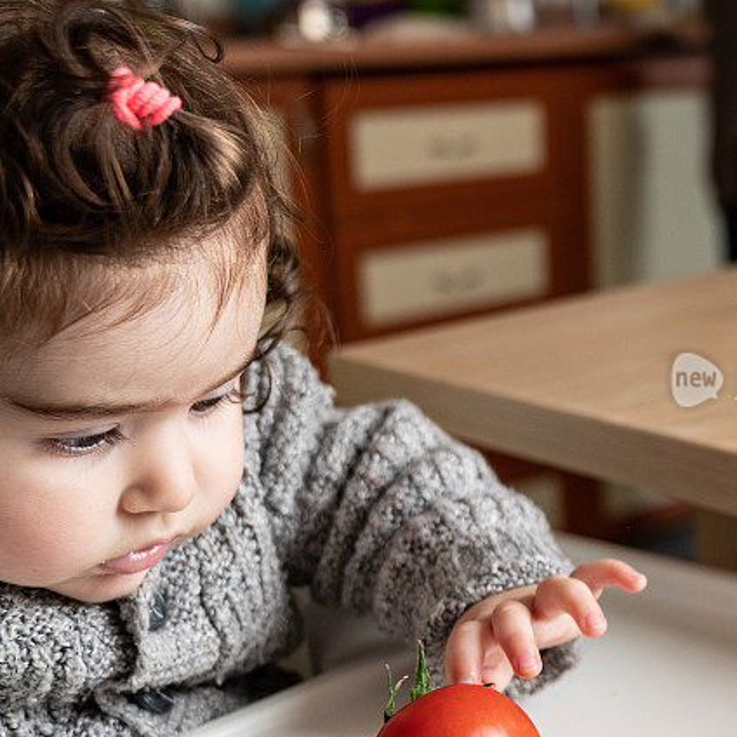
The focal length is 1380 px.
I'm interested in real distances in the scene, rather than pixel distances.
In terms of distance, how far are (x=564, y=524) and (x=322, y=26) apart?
1006 mm

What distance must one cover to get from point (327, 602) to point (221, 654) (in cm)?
8

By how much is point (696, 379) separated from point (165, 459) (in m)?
0.33

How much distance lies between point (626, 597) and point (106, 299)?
35 centimetres

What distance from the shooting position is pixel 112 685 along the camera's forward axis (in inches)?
27.2

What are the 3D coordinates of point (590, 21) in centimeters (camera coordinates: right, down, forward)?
(51, -80, 319)

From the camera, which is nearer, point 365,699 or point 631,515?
point 365,699

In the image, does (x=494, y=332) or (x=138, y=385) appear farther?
(x=494, y=332)

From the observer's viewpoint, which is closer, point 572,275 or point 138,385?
point 138,385

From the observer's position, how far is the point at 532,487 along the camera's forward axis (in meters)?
2.49

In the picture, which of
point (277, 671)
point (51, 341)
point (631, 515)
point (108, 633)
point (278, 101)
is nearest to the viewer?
point (51, 341)

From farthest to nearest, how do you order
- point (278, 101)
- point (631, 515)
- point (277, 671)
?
point (631, 515) > point (278, 101) > point (277, 671)

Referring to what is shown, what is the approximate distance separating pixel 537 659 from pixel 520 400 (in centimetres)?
22

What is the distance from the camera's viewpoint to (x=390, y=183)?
2307mm

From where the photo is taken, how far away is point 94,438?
1.95ft

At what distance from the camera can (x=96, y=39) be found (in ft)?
1.98

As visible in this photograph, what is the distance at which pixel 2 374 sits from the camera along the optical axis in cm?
57

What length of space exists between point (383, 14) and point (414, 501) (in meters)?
2.07

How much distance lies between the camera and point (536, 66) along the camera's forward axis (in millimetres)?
2461

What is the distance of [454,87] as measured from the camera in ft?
7.72

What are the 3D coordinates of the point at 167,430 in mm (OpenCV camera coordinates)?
(-88, 27, 606)

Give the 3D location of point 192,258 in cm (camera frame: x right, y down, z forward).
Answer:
(-8, -5, 59)

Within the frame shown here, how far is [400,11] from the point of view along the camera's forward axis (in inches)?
106
